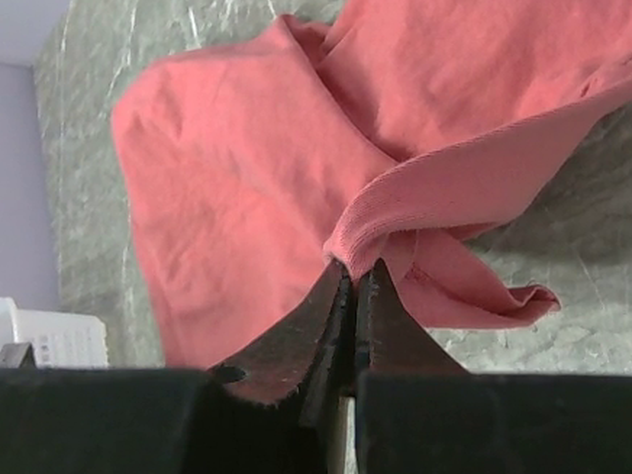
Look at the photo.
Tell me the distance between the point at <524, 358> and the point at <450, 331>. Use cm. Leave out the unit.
5.0
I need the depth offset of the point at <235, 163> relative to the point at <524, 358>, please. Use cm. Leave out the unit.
9.5
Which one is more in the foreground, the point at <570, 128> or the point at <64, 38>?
point at <570, 128>
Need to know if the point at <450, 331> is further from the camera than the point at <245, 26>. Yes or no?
No
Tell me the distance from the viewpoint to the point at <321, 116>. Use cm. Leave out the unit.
34.3
